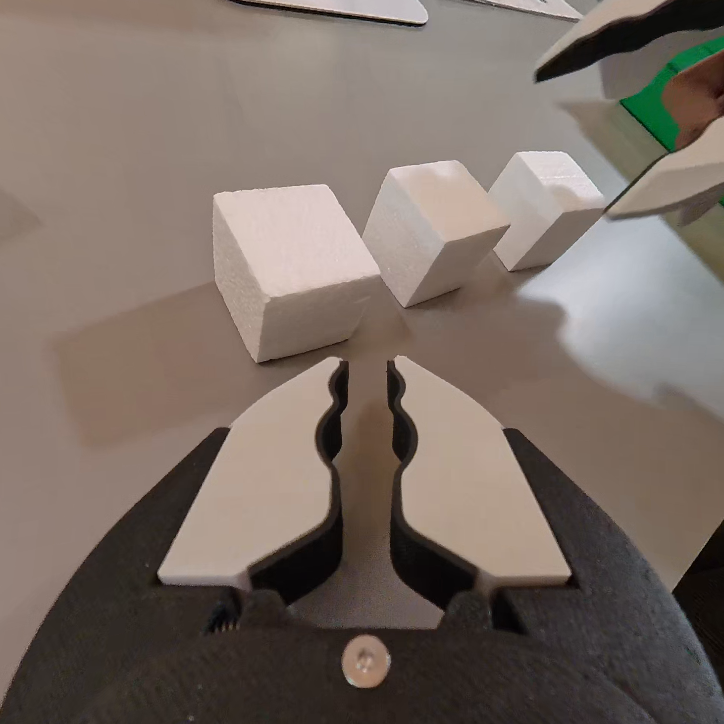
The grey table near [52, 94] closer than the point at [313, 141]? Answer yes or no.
yes

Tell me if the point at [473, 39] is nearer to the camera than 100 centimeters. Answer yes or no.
yes

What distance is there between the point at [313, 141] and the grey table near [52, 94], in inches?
5.3 inches

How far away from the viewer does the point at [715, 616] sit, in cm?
22.2 centimeters

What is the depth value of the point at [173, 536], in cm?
6.8 centimeters

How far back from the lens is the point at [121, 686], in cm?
4.6 centimeters

